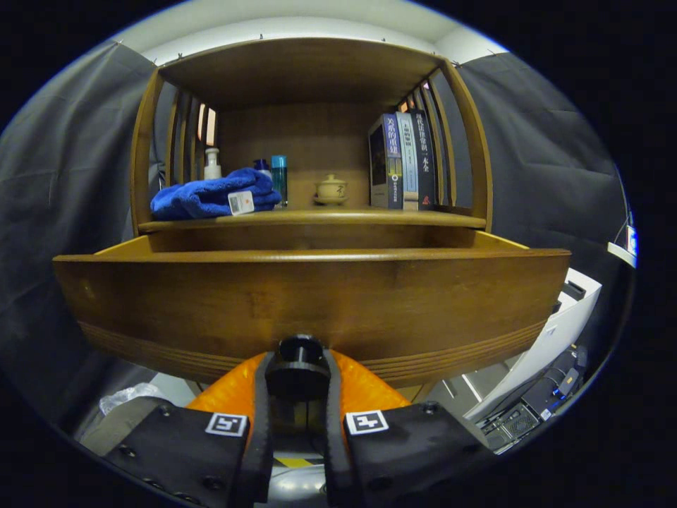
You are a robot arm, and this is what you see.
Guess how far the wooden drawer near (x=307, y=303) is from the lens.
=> 14.1 centimeters from the camera.
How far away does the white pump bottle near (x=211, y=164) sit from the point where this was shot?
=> Estimated at 46.8 centimeters.
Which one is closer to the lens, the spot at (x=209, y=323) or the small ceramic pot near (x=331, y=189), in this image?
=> the spot at (x=209, y=323)
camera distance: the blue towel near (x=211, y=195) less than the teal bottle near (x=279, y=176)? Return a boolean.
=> true
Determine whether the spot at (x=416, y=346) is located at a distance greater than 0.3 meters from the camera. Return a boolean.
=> false
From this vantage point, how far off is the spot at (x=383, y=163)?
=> Depth: 47.2 centimeters.
